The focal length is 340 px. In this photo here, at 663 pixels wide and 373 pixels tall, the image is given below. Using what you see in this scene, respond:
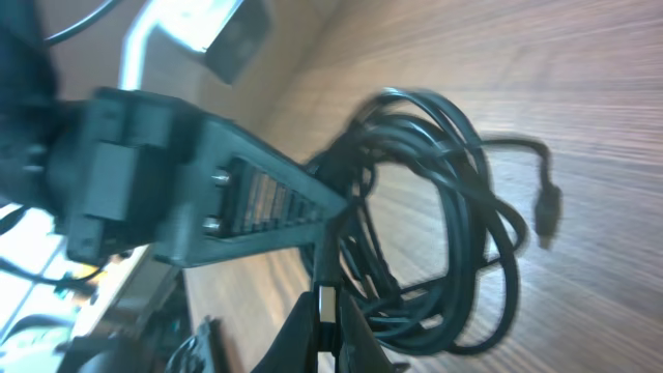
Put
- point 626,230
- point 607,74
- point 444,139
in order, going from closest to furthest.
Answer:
point 444,139 → point 626,230 → point 607,74

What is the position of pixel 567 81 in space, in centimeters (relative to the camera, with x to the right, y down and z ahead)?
(18.3, -8.0, 25.5)

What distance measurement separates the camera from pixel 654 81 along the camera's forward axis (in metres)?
0.209

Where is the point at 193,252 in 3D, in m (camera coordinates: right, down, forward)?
(-0.056, 0.028, 0.140)

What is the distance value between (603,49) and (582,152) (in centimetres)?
9.0

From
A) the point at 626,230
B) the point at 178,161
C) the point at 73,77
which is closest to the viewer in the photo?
the point at 178,161

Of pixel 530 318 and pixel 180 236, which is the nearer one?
pixel 180 236

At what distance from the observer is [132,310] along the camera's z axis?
214.1cm

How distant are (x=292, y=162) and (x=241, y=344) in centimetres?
34.6

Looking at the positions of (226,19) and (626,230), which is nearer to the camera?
(226,19)

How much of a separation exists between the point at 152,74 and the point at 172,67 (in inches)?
0.43

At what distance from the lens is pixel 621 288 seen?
0.172 m

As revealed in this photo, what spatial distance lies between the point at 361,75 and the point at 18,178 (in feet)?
1.551

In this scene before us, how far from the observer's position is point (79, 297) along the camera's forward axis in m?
2.102

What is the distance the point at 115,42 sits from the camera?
2.186ft

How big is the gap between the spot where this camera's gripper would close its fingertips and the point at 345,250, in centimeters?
6.4

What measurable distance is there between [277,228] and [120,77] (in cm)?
71.2

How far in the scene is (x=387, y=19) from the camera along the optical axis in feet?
1.879

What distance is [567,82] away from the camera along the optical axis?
0.255m

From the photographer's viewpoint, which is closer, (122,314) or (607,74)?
(607,74)

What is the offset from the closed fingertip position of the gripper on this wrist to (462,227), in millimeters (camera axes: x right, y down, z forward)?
(45, -21, 18)

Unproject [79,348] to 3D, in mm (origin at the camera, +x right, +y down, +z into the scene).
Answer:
(-217, 142, 290)

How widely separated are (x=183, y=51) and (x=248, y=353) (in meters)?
0.359

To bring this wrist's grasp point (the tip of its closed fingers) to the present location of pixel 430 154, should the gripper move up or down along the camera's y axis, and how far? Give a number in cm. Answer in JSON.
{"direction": "up", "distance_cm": 4.5}

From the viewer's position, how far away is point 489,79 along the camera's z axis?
0.318 meters

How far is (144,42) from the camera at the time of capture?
0.445 feet

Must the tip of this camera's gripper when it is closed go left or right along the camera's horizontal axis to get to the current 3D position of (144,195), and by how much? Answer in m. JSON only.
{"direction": "left", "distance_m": 0.069}
